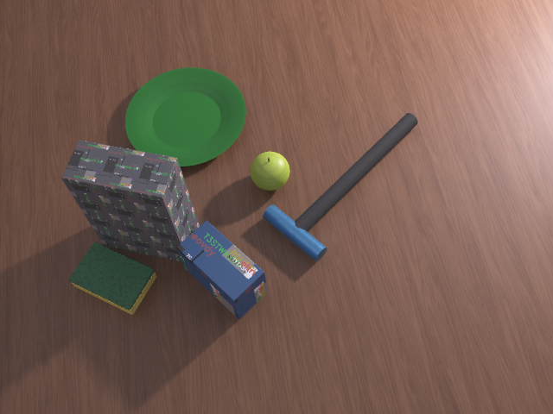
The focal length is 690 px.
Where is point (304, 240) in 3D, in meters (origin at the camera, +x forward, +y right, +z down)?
(1.033, 0.042, 0.050)

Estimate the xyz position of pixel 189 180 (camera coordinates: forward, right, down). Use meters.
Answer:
(1.125, -0.142, -0.043)

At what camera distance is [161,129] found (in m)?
1.172

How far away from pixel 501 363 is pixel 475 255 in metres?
0.165

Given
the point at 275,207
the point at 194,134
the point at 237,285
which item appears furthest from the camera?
the point at 194,134

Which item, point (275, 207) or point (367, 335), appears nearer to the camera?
point (367, 335)

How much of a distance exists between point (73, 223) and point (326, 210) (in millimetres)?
404

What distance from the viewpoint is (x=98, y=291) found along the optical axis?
1011 mm

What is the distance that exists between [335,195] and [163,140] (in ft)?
1.024

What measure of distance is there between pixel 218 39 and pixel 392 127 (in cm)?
37.5

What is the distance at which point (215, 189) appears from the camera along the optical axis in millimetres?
1115

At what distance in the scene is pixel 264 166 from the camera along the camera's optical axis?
1.064 meters

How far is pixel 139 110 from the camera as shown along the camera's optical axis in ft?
3.884

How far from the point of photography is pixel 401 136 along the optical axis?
1.123 m

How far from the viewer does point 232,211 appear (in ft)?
3.586

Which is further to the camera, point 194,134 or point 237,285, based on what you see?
point 194,134

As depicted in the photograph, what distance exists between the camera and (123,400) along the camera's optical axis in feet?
3.142
